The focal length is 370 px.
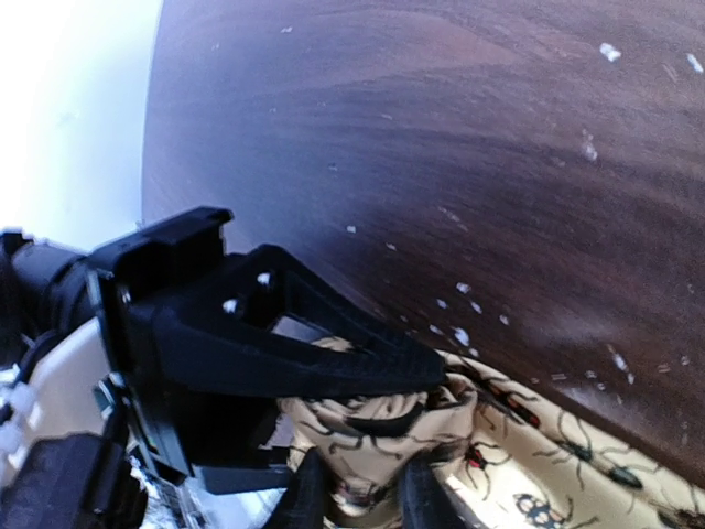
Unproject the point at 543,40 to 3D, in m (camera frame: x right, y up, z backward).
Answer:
(0.049, 0.058, -0.078)

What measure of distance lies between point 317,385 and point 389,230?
0.203 feet

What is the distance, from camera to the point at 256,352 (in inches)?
3.52

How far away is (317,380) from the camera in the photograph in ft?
0.303

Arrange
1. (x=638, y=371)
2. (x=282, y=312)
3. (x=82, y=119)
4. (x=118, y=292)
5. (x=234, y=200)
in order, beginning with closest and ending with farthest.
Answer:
(x=638, y=371) < (x=118, y=292) < (x=282, y=312) < (x=234, y=200) < (x=82, y=119)

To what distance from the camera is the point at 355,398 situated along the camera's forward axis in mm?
96

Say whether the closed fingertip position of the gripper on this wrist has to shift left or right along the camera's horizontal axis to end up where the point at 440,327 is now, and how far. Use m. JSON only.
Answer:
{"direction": "right", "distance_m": 0.025}

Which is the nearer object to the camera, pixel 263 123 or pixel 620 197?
pixel 620 197

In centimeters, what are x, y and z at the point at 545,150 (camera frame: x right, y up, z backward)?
(4.8, 2.9, -8.4)

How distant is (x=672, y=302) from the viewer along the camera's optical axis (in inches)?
2.50

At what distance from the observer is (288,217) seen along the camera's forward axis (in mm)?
185

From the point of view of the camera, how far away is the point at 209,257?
126 millimetres

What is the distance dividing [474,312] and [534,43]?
0.079m

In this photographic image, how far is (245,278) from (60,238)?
681mm

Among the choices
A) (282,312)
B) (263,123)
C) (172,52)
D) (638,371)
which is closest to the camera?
(638,371)

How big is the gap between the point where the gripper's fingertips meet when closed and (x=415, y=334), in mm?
50

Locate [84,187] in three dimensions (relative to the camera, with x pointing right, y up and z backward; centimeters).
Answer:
(-49.8, 13.5, -54.5)

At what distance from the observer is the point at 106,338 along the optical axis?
0.095 m

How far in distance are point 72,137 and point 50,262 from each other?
55.2cm

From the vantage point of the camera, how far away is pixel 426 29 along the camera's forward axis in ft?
0.348

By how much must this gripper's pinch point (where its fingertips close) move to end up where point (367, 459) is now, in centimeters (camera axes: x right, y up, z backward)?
(0.1, 0.7, 1.0)

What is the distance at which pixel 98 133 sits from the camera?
0.521 metres

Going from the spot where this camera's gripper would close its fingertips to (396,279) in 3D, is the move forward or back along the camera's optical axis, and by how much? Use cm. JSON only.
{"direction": "forward", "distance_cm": 4.0}

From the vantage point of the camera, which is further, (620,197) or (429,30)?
(429,30)

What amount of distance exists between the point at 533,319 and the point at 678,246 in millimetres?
43

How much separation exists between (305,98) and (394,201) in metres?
0.075

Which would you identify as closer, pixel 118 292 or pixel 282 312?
pixel 118 292
